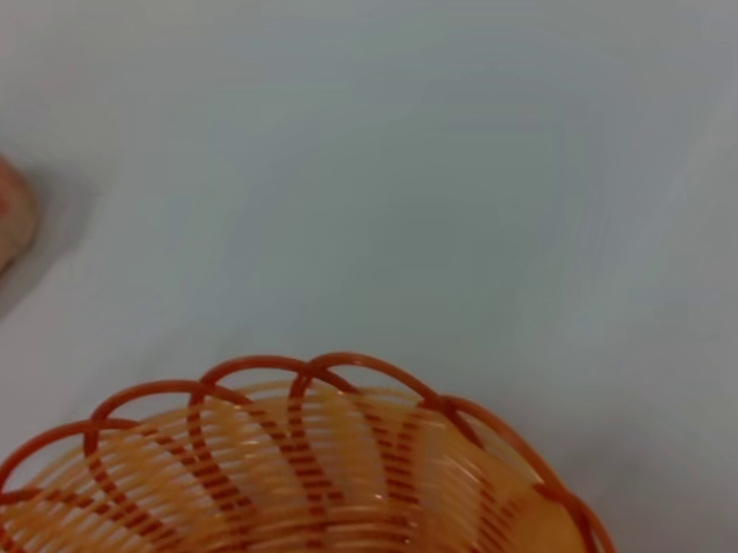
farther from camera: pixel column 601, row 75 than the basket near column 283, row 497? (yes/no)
Yes

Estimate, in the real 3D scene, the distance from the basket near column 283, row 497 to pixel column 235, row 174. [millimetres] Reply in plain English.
Measured in 3D, the distance from the basket near column 283, row 497 to pixel column 235, row 174 is 136 mm.

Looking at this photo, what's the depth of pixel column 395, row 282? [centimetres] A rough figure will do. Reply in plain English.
The camera is separated from pixel column 395, row 282 by 28 cm.

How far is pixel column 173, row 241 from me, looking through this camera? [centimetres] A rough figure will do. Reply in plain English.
Seen from the camera, pixel column 173, row 241 lies at a depth of 32 cm.

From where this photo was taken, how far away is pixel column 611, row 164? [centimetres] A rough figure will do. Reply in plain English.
From where the picture was taken, pixel column 611, row 164 is about 28 cm away.

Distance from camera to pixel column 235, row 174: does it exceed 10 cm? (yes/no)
Yes

